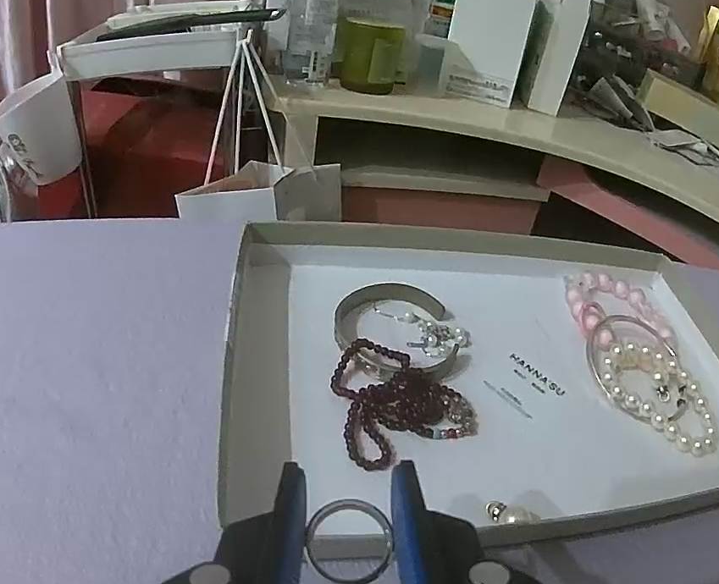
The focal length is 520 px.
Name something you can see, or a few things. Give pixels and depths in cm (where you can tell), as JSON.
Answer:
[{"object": "shallow white box tray", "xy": [268, 257], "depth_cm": 29.7}, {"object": "pearl earring", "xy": [509, 513]}, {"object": "silver cuff", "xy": [390, 308], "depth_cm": 28.5}, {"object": "pink bead bracelet", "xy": [598, 300]}, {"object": "paper bag", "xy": [259, 190], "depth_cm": 54.1}, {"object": "cluttered curved desk", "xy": [522, 130], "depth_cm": 63.4}]

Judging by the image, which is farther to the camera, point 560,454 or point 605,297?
point 605,297

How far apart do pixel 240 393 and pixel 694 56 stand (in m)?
1.139

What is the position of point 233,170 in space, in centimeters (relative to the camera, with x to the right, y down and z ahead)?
(-14.7, -14.6, 59.3)

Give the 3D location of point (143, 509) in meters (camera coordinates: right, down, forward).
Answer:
(-0.083, 0.082, 0.175)

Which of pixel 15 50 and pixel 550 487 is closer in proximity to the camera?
pixel 550 487

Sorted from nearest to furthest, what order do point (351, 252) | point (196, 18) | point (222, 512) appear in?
point (222, 512), point (351, 252), point (196, 18)

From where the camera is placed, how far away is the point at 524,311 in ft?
0.983

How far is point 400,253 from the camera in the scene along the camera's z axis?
1.021ft

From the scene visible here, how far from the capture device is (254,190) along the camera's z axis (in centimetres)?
54.1

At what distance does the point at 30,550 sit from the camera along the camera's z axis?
15.0 cm

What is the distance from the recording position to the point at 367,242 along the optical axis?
306mm

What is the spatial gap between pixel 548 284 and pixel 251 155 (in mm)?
413

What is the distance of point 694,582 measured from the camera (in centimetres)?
16.8

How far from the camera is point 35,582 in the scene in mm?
141

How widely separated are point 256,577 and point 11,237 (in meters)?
0.338

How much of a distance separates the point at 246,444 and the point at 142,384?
62mm

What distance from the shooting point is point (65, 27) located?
0.719 metres
